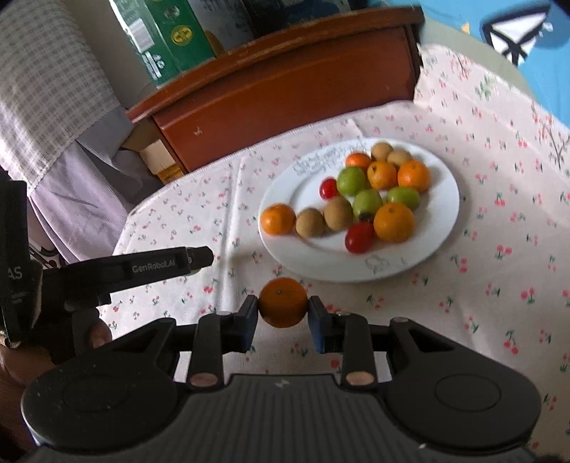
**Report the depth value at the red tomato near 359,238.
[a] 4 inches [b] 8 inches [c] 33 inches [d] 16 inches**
[b] 8 inches

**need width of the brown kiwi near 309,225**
1 inch

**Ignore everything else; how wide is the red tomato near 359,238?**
1 inch

